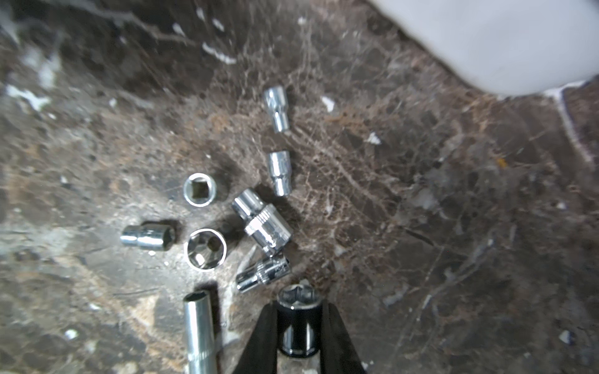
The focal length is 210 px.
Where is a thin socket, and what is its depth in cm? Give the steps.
Pixel: (279, 160)
Edges: (277, 151), (283, 195)
Size in the image = √((283 − 277)² + (195 − 151)²) = 44 px
Real size ≈ 1.9 cm
Depth = focal length × real size ÷ size in the image = 210 × 1.9 ÷ 44 = 9.1 cm
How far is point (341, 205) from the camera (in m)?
0.11
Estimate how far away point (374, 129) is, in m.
0.11
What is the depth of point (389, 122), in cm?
10.8
